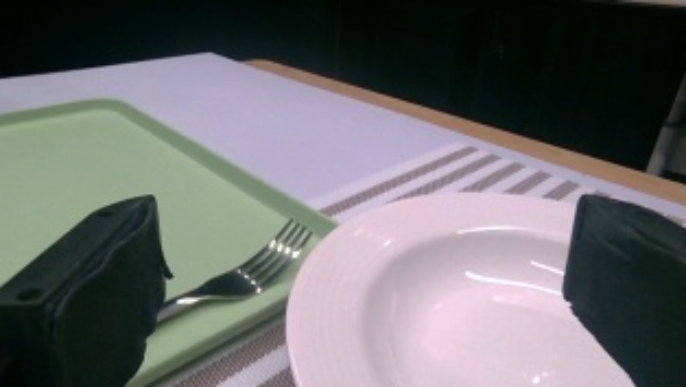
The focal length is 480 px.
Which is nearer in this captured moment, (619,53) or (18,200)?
(18,200)

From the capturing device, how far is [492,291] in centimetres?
24.3

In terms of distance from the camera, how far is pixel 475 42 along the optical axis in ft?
5.916

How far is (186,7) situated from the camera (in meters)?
0.937

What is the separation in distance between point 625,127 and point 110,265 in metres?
2.119

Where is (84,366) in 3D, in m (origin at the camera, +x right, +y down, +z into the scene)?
(-0.035, 0.024, 0.063)

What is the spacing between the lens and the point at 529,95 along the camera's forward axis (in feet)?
6.789

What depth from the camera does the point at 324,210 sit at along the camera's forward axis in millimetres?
323

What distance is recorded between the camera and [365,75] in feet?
5.505

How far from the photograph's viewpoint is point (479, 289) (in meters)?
0.243

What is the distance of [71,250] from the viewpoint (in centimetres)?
6.9

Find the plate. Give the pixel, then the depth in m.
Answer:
[468, 329], 0.220 m

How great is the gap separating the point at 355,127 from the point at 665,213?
26.4 cm

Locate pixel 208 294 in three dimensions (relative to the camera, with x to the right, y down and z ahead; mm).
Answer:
(-66, 49, 231)

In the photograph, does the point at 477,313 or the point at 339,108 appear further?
the point at 339,108

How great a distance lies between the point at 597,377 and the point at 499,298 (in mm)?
54

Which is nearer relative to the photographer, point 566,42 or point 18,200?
point 18,200

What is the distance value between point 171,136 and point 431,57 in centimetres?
153.6
